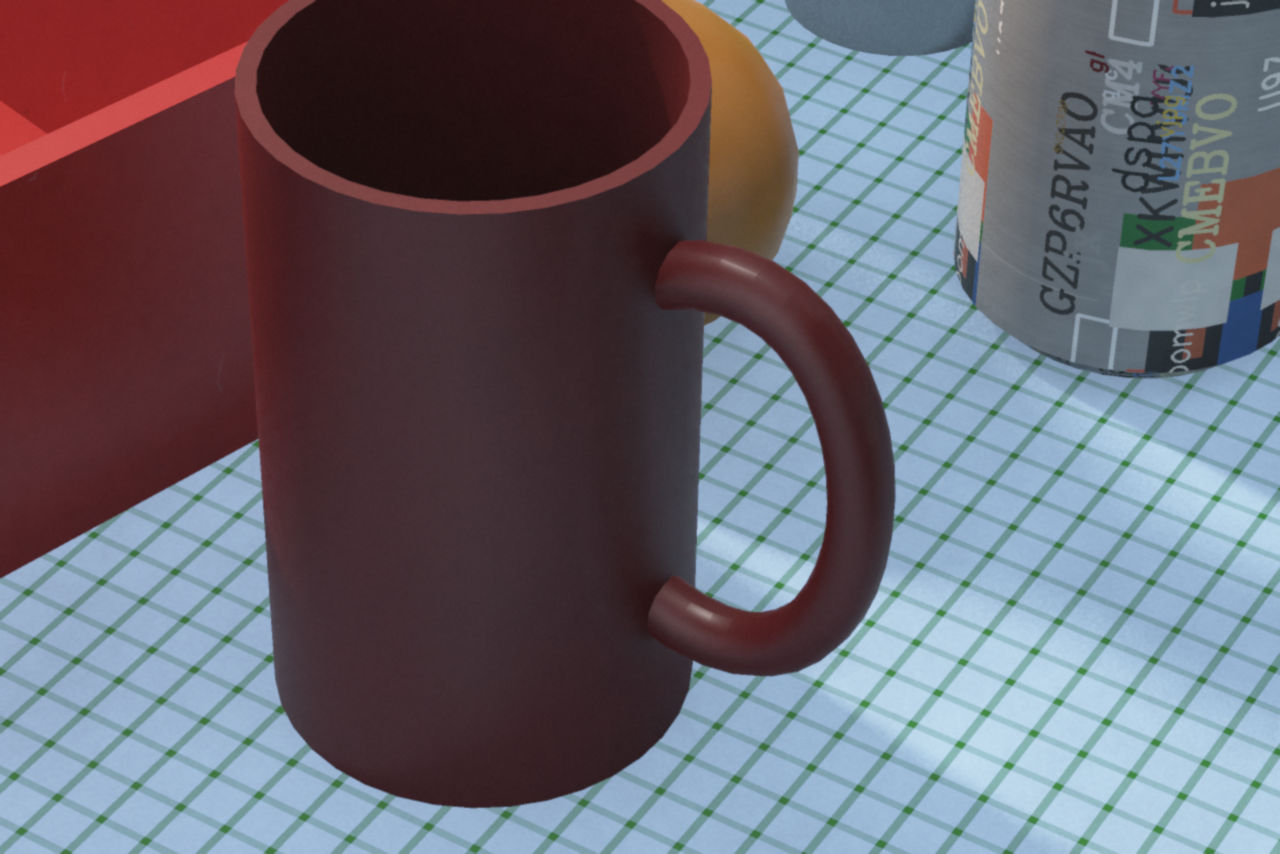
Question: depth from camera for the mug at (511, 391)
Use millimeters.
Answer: 490

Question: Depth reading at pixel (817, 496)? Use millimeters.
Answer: 601

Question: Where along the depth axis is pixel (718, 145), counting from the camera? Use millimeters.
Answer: 595

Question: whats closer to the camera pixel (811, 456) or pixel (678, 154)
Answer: pixel (678, 154)

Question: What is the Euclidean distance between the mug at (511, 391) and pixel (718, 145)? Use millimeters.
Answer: 118

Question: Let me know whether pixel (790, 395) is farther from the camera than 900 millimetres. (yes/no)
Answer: no

